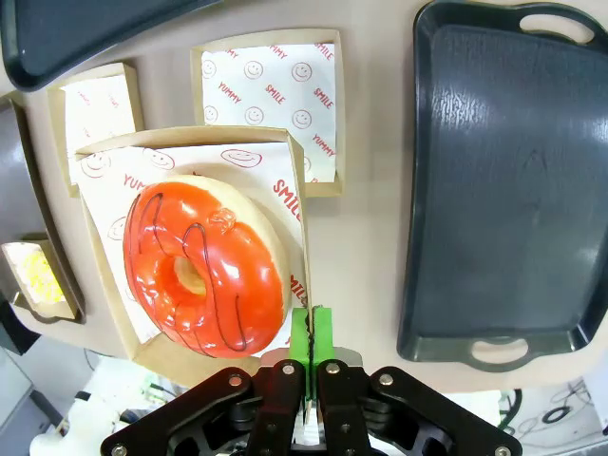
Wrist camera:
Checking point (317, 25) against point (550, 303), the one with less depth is point (317, 25).
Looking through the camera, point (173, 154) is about 13.9cm away.
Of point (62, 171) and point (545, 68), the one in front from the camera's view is point (545, 68).
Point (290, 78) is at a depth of 28.6cm.
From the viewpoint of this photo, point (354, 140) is 30.8cm away.
